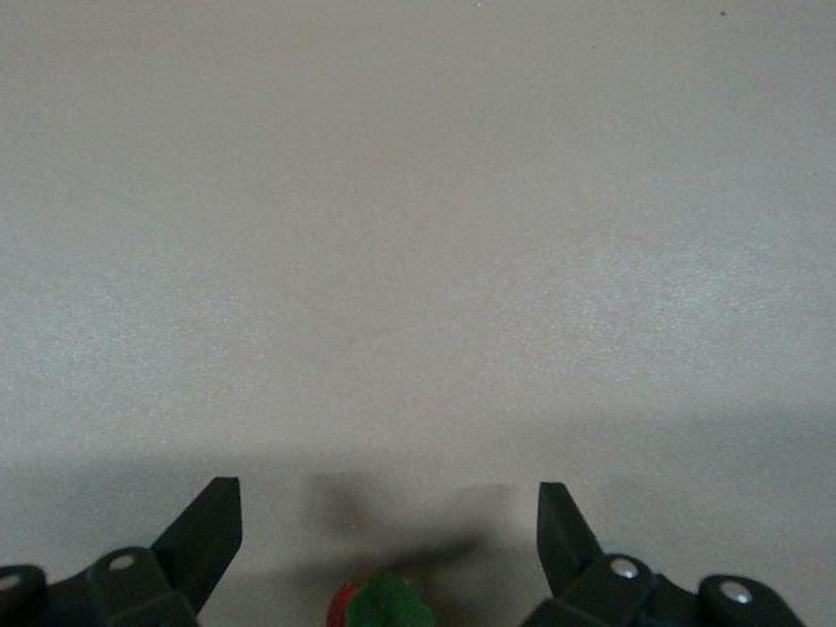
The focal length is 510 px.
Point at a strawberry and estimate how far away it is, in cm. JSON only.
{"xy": [375, 600], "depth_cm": 14.4}
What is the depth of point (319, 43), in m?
0.20
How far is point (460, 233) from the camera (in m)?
0.19
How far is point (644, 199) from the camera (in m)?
0.19
